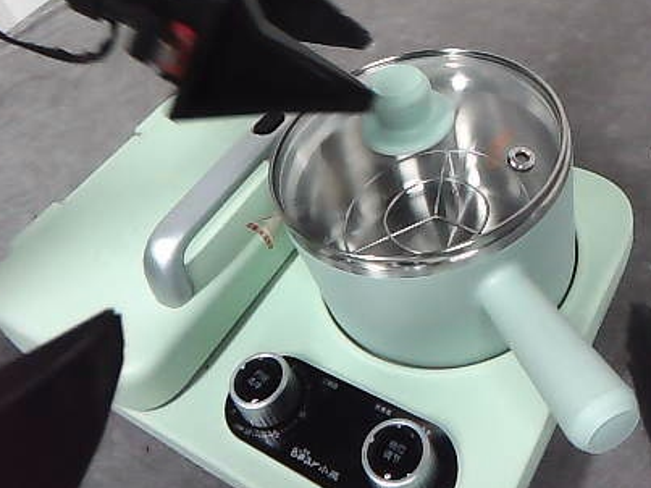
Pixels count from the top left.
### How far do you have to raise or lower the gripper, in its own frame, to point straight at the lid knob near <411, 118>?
In gripper coordinates, the vertical correction needed to align with the lid knob near <411, 118> is 4.0 centimetres down.

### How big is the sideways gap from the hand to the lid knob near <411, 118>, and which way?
Laterally, the lid knob near <411, 118> lies away from the gripper tips by 1.7 centimetres to the right.

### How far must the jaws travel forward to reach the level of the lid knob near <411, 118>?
To be level with the lid knob near <411, 118>, the gripper must still advance 23.5 centimetres.

